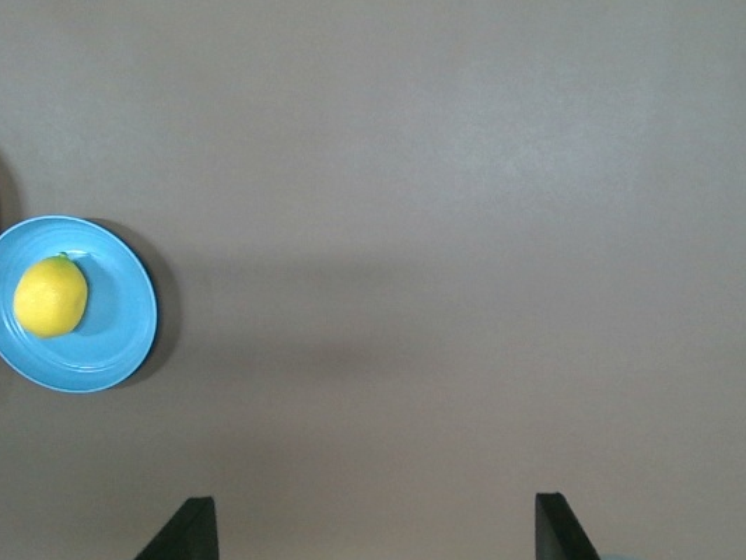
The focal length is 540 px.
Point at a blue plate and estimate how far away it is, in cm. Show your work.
Position in the image: (81, 361)
Edges: (0, 236), (133, 370)
Apparent size = √((133 - 0)² + (370 - 236)²) = 189 px
True size ≈ 19.6 cm
Depth = focal length · true size / apparent size = 540 · 19.6 / 189 = 56.0 cm
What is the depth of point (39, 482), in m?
0.653
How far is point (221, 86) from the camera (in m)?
0.560
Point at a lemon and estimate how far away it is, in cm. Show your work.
Position in the image: (51, 294)
Edges: (33, 264), (67, 332)
Apparent size = √((67 - 33)² + (332 - 264)²) = 76 px
True size ≈ 7.6 cm
Depth = focal length · true size / apparent size = 540 · 7.6 / 76 = 54.0 cm
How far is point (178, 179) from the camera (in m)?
0.580
